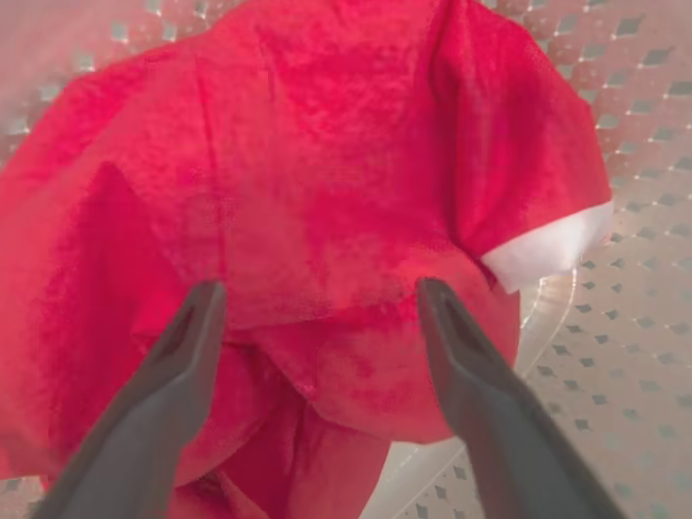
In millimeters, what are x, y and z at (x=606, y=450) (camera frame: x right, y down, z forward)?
(94, 69, 181)

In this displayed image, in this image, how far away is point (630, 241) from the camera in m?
0.18

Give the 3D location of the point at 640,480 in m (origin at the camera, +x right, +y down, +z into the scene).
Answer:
(0.098, 0.073, 0.166)

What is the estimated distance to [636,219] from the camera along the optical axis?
17.5cm

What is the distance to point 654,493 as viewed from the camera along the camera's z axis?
160mm

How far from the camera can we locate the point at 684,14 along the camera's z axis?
11.1 centimetres

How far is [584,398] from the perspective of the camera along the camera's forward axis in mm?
199

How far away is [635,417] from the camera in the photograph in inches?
6.97

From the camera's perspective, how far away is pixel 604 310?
0.666ft

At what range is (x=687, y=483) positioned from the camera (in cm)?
15.3

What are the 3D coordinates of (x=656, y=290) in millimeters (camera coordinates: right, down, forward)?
(114, 11, 180)

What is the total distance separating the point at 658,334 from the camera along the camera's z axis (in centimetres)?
17.9
